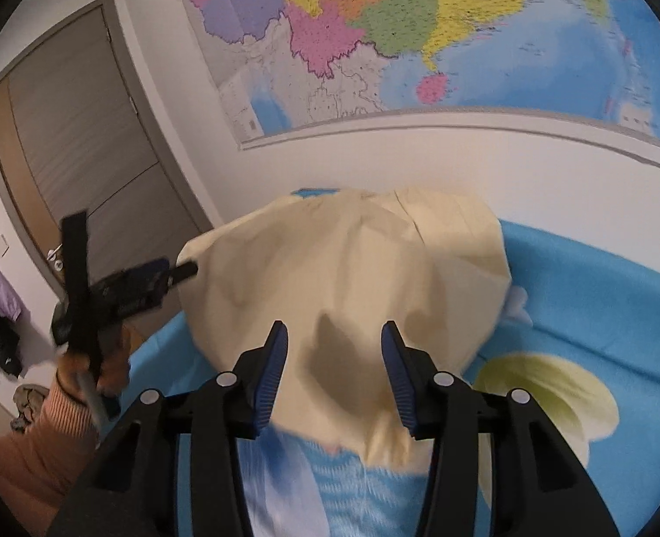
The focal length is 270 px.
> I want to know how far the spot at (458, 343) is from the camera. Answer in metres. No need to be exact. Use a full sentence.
The spot at (458, 343) sits 0.17 metres from the camera.
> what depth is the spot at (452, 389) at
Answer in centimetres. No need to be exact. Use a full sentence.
From the viewpoint of this photo, the spot at (452, 389) is 7 centimetres away.
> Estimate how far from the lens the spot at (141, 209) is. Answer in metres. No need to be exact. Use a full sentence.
Measured from the camera, the spot at (141, 209) is 1.05 metres away.
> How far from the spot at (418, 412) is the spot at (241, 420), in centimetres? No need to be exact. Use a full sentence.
The spot at (241, 420) and the spot at (418, 412) are 5 centimetres apart.
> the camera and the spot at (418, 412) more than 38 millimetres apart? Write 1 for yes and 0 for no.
1
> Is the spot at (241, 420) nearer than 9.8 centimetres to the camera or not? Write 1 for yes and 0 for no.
1
